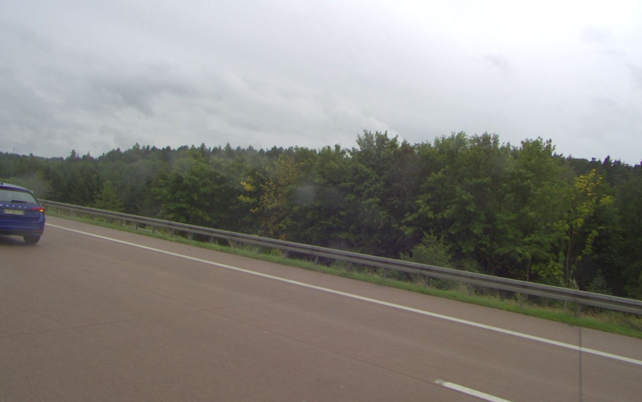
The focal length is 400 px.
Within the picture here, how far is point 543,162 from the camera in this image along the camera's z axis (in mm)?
35710

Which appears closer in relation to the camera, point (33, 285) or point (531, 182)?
point (33, 285)

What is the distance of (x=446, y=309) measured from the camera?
902 centimetres

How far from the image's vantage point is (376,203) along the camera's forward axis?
4065cm

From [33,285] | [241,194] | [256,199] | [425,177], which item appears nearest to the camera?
[33,285]

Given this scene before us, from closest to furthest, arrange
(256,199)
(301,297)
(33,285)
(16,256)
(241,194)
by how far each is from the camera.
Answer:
1. (33,285)
2. (301,297)
3. (16,256)
4. (256,199)
5. (241,194)

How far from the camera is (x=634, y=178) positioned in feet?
135

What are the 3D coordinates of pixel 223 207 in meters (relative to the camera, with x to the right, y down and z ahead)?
(-13.48, 0.89, 56.45)

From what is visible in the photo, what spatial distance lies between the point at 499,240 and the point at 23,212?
130ft

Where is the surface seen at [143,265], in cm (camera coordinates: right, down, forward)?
(-424, 149, 975)

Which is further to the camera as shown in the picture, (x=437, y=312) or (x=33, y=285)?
(x=437, y=312)

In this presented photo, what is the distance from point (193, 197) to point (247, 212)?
759 centimetres

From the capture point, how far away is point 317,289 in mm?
9434

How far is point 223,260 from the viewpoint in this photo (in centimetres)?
1274

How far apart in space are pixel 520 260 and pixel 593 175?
10.4 metres

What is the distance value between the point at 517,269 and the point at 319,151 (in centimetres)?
2570

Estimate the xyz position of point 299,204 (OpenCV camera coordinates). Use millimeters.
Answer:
(-2526, 418, 49294)

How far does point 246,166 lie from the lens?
6195 cm

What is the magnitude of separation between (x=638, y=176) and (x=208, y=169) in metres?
49.7

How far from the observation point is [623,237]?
126 feet

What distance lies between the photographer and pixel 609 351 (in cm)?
685

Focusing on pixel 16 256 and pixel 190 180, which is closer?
pixel 16 256

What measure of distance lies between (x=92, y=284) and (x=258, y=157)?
159 feet
